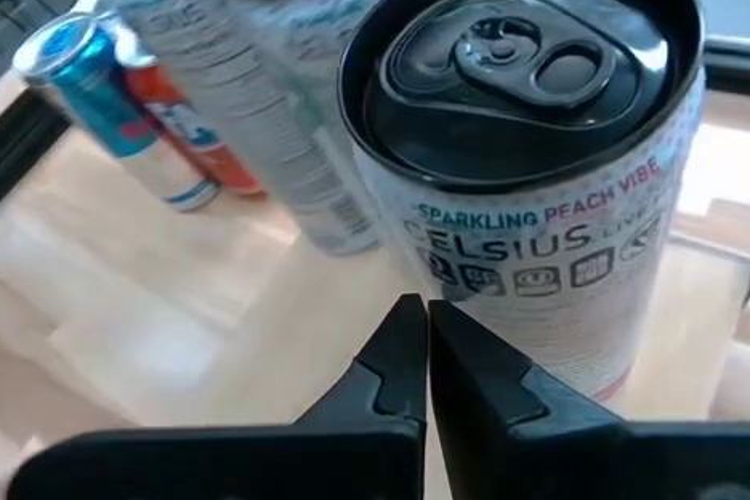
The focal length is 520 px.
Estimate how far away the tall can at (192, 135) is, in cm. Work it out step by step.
True span: about 11.7 cm
Edges: (115, 40), (241, 194)
Apparent span = sqrt((241 - 115)^2 + (194 - 40)^2) = 199 px
Distance = focal length * true span / apparent span = 520 * 11.7 / 199 = 30.6 cm
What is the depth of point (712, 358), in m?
0.191
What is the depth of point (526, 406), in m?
0.063
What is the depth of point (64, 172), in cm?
45.7
